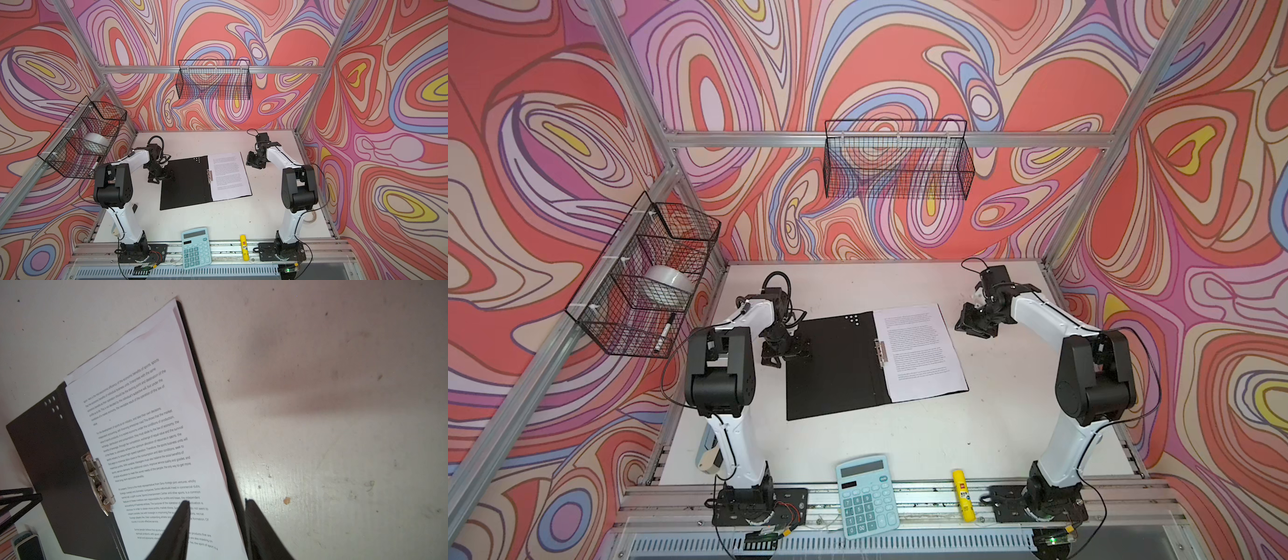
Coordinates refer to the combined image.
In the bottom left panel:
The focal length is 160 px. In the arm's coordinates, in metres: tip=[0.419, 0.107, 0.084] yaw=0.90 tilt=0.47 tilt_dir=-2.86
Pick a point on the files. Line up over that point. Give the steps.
Files: at (150, 437)
Spot straight below the gripper: (240, 458)
Offset right in the picture ≈ -0.113 m
Offset up in the picture ≈ 0.009 m
Picture right, in the arm's axes = (cos(yaw), sin(yaw)) = (cos(0.90), sin(0.90)) = (0.622, 0.783)
Picture up, in the arm's axes = (-sin(yaw), cos(yaw)) = (-0.783, 0.622)
Move = offset right · picture right + offset up · picture up = -0.113 · (0.622, 0.783) + 0.009 · (-0.783, 0.622) = (-0.077, -0.083) m
New position = tip + move = (0.419, 0.107) + (-0.077, -0.083) = (0.342, 0.024) m
Distance to move = √((-0.077)² + (-0.083)²) = 0.113 m
Lined up before moving (within 0.02 m)? 0.113 ≥ 0.02, so no
